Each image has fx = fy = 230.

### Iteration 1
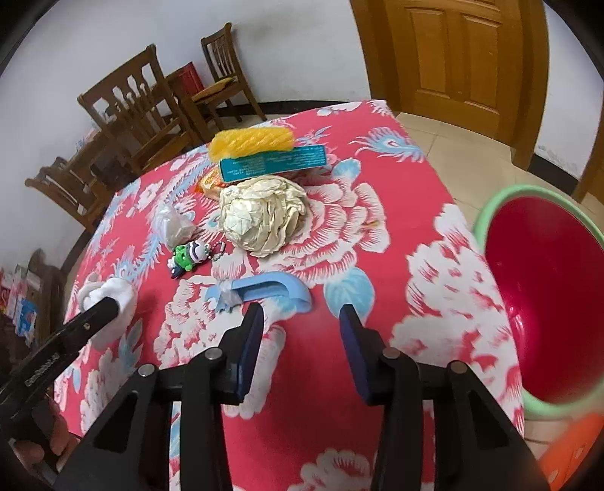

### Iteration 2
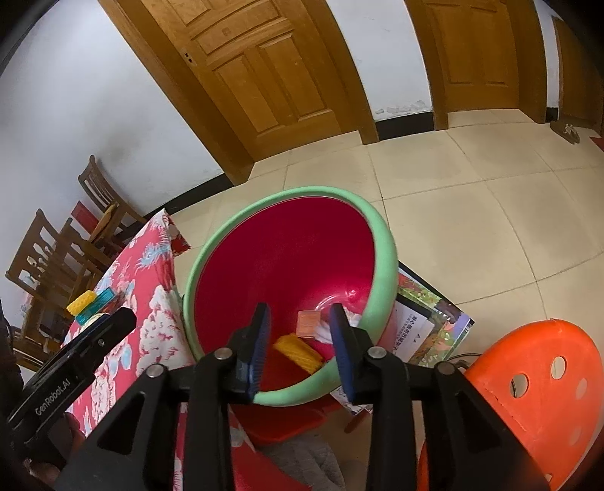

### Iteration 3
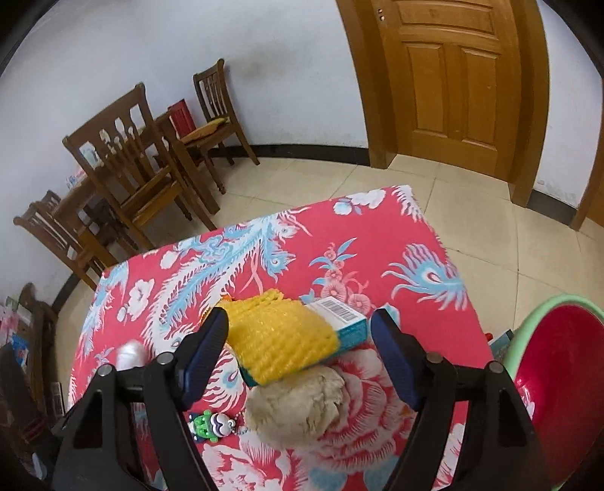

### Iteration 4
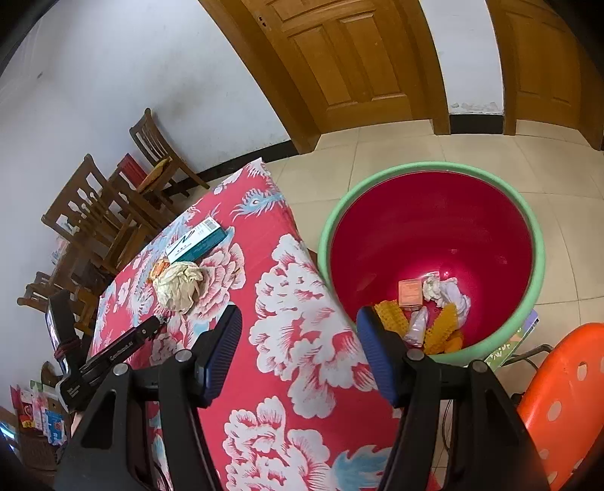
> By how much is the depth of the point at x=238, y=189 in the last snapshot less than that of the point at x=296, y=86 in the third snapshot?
76.8 centimeters
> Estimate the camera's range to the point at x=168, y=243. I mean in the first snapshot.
19.3 centimeters
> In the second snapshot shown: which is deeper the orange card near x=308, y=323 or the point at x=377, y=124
the point at x=377, y=124
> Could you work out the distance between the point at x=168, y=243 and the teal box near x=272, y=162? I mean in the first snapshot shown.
12.1 centimeters
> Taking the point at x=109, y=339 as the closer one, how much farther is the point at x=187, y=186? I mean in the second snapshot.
144.4 centimeters
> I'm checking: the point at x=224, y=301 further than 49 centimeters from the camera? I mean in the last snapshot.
nope
